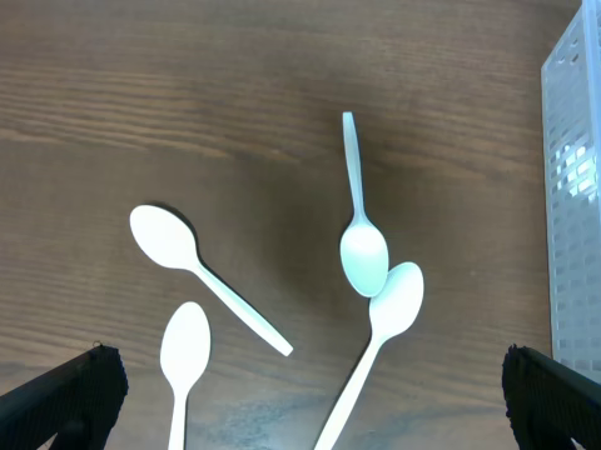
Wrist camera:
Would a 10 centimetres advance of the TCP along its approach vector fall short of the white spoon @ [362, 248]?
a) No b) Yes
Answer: b) Yes
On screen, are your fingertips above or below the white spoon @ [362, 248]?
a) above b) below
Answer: b) below
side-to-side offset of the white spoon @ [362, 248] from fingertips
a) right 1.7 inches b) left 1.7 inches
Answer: a) right 1.7 inches
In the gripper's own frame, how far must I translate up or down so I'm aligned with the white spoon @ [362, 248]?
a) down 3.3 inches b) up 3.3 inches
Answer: a) down 3.3 inches
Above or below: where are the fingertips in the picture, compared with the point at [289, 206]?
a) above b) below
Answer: b) below
